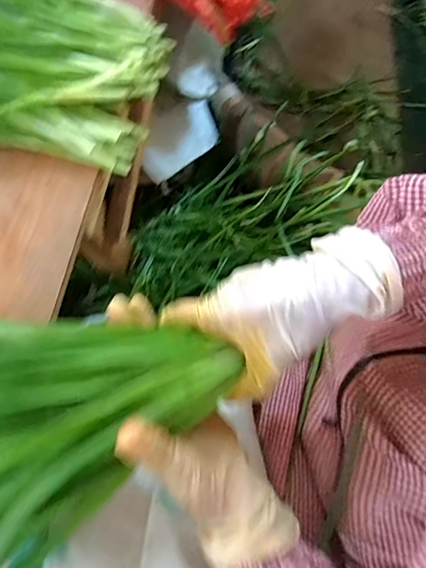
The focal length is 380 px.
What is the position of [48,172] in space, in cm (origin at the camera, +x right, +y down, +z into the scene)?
(-15.2, -10.3, 34.1)

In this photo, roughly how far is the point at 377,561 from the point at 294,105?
2.731 feet

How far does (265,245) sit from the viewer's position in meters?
0.561

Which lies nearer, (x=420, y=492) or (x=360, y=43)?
(x=420, y=492)

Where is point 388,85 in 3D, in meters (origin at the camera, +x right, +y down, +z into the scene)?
(0.406, -0.459, 0.864)

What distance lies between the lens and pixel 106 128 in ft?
1.088

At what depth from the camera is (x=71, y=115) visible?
1.083 feet

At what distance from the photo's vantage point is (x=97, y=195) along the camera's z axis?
0.359 m

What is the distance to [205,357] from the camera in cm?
25.3

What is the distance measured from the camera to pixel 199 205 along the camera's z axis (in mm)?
683

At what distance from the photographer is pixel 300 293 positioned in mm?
241

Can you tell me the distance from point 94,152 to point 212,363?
21.1 centimetres

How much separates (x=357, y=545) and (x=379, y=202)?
0.257 meters

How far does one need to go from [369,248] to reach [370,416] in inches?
5.96

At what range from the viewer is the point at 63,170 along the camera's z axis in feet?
1.115

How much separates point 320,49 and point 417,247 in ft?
3.080

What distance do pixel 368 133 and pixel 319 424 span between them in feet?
2.326

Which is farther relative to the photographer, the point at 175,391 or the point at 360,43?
the point at 360,43

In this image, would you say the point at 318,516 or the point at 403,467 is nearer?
the point at 403,467

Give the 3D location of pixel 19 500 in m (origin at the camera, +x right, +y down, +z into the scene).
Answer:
(-0.103, 0.114, 0.212)

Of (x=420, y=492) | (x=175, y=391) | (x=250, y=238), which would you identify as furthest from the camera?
(x=250, y=238)

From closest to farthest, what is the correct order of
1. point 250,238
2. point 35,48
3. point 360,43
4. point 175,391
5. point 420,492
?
point 175,391, point 420,492, point 35,48, point 250,238, point 360,43

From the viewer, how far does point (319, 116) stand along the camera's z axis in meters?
0.866
